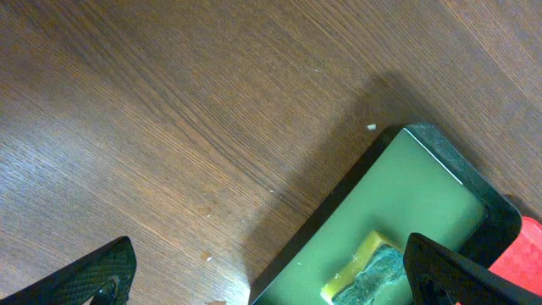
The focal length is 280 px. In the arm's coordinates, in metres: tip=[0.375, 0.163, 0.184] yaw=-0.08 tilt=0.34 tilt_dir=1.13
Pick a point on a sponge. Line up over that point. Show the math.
Sponge: pixel (373, 270)
Going straight down, the gripper lands at: (248, 159)
Offset right in the image ≈ 0.132 m
Offset up in the image ≈ -0.119 m
Image right, in the arm's axes = (cos(yaw), sin(yaw)) = (cos(-0.08), sin(-0.08)) = (0.997, -0.080)
Image up, in the arm's axes = (-sin(yaw), cos(yaw)) = (0.080, 0.997)
Move = offset right · image right + offset up · image up = 0.132 · (0.997, -0.080) + (-0.119) · (0.080, 0.997) = (0.122, -0.129) m
New position = tip + move = (0.375, 0.163) + (0.122, -0.129) = (0.497, 0.034) m
Length of the move = √(0.122² + (-0.129)²) = 0.178 m
Lined up before moving (within 0.02 m)? 0.178 ≥ 0.02, so no
